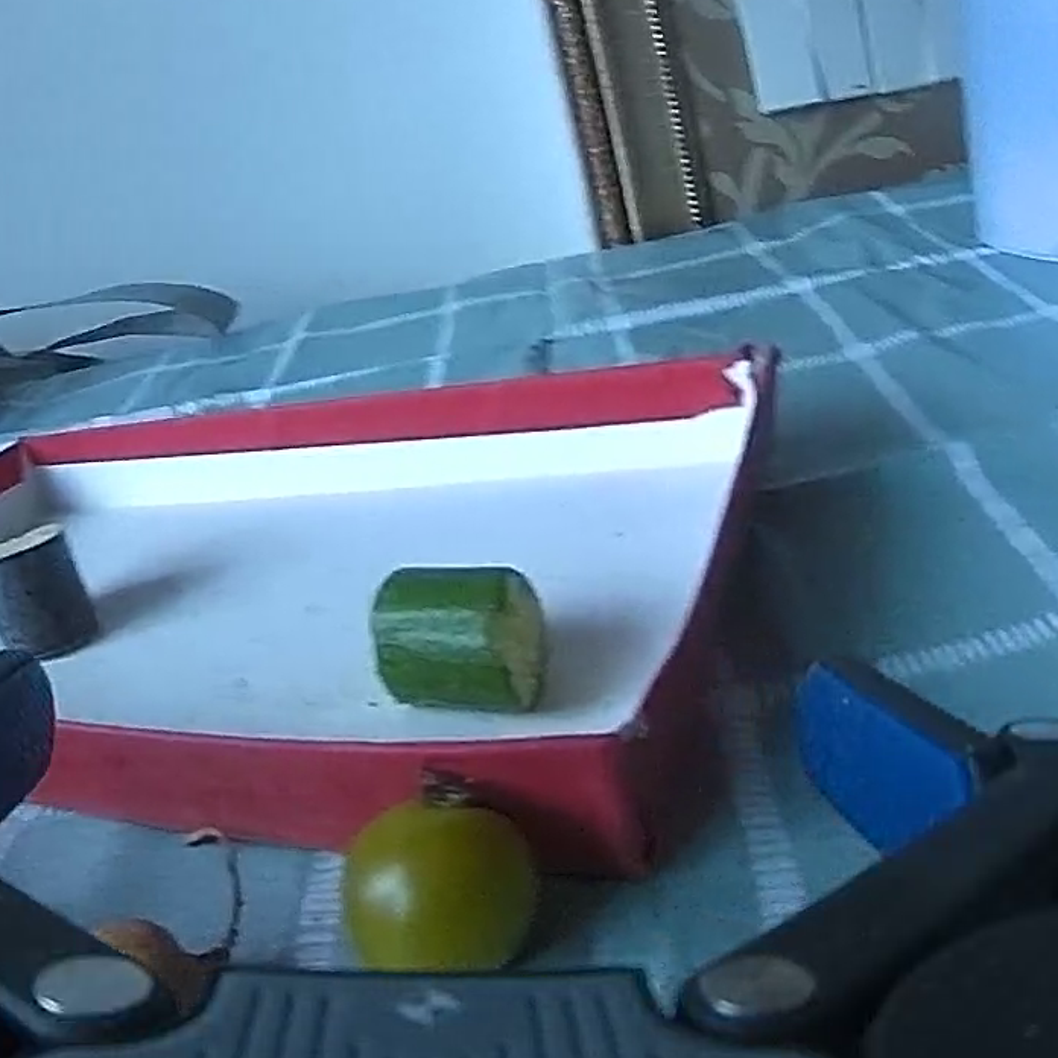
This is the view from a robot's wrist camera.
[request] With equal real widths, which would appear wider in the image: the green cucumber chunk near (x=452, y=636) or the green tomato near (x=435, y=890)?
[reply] the green tomato
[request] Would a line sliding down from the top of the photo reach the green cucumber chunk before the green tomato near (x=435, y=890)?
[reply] yes
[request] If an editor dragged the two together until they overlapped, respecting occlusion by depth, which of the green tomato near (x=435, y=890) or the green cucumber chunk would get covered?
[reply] the green cucumber chunk
